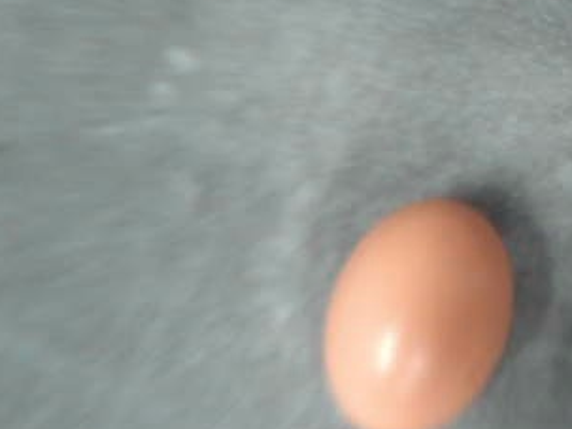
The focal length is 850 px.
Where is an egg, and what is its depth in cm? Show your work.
Location: (420, 318)
Edges: (325, 319), (512, 319)
Size in pixels = 512 - 325 = 187 px
Real size ≈ 4.5 cm
Distance from the camera = focal length · real size / size in pixels = 850 · 4.5 / 187 = 20.5 cm
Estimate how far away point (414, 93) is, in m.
0.25
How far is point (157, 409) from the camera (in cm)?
24.4
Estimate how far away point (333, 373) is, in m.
0.21
